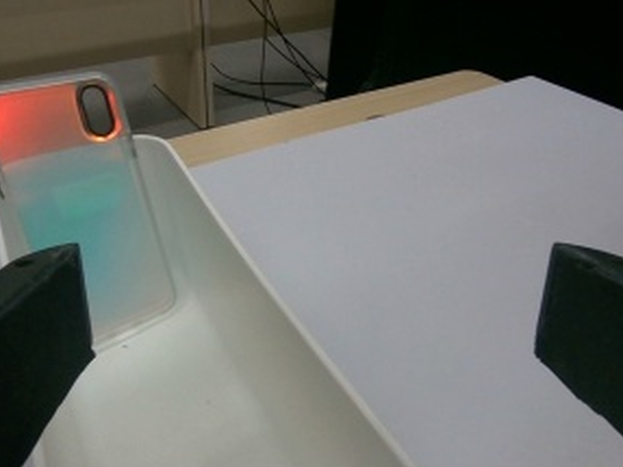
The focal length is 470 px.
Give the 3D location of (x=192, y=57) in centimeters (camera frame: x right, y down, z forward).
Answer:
(-43.9, -64.5, 168.7)

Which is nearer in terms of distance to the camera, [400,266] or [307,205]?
[400,266]

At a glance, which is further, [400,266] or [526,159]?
[526,159]

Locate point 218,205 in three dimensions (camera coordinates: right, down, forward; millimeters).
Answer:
(-77, -23, 384)

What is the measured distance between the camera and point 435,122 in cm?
53.2

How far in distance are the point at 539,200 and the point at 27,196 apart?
15.67 inches

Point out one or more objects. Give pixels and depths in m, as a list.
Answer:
- bin (272, 324): 0.192 m
- phone case (77, 203): 0.259 m

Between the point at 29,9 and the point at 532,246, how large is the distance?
149.3 centimetres

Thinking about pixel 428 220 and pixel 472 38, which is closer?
pixel 428 220

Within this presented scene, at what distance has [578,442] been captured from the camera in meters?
0.254

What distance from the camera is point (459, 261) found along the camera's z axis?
0.355 metres

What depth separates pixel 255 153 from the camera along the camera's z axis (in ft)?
1.493

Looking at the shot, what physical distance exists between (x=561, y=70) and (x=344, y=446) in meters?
1.193

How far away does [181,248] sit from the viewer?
11.38 inches

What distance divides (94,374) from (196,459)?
7.8 cm

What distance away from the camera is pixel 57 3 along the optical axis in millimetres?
1317

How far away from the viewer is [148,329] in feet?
0.923

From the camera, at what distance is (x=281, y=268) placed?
33.2cm
